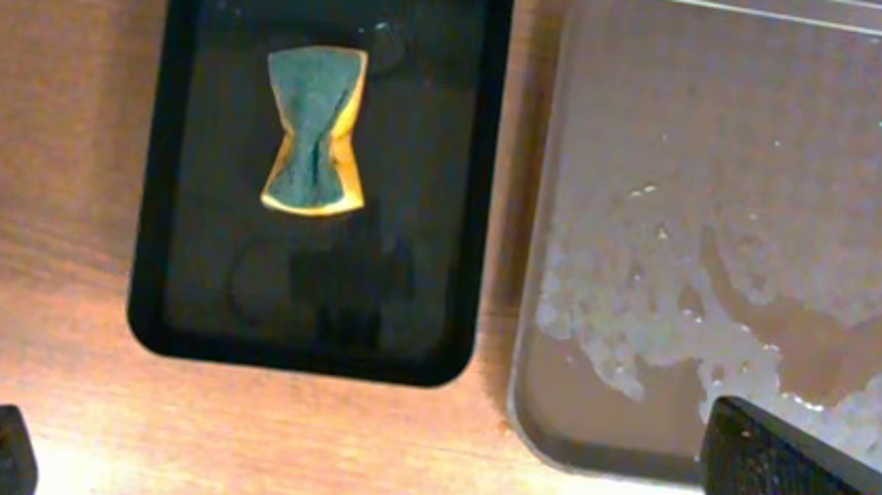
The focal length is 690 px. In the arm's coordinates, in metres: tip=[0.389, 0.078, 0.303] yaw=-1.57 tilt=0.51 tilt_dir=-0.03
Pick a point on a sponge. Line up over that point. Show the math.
Sponge: pixel (316, 72)
Where the gripper would land: (361, 280)
Offset right in the image ≈ -0.026 m
Offset up in the image ≈ 0.117 m
Image right, in the arm's axes = (cos(yaw), sin(yaw)) = (cos(-1.57), sin(-1.57)) = (0.001, -1.000)
Image up, in the arm's axes = (-sin(yaw), cos(yaw)) = (1.000, 0.001)
Move = offset right * image right + offset up * image up = -0.026 * (0.001, -1.000) + 0.117 * (1.000, 0.001) = (0.117, 0.026) m
Target = tip + move = (0.389, 0.078) + (0.117, 0.026) = (0.506, 0.104) m
Distance to move = sqrt(0.117^2 + 0.026^2) = 0.120 m
Lined up before the move (within 0.02 m)? 0.120 >= 0.02, so no
